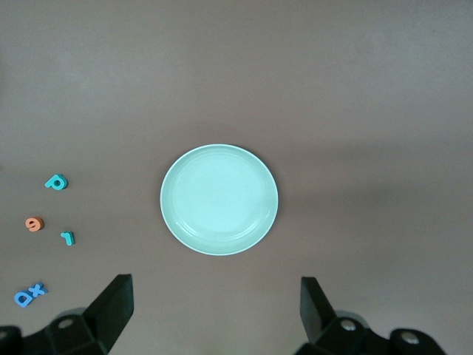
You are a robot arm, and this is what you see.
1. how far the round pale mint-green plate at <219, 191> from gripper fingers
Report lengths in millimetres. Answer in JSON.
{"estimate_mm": 336}
